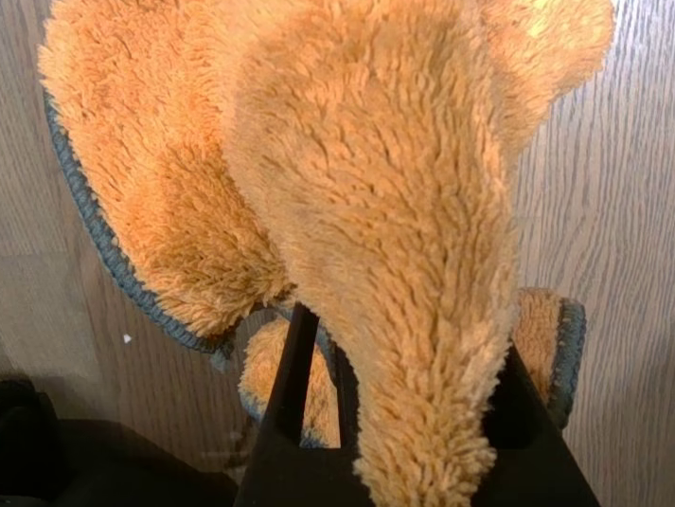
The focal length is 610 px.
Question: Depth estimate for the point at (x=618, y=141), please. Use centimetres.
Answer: 45.2 centimeters

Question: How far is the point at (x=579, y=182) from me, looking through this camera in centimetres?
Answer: 46.4 centimeters

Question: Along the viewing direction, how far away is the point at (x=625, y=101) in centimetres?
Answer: 44.2 centimeters

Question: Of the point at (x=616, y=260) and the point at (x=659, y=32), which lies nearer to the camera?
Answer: The point at (x=659, y=32)

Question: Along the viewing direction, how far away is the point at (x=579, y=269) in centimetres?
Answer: 49.1 centimeters

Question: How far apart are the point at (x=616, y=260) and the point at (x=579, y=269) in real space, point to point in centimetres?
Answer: 3.0 centimeters

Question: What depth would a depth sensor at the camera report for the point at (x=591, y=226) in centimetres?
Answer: 47.7 centimeters

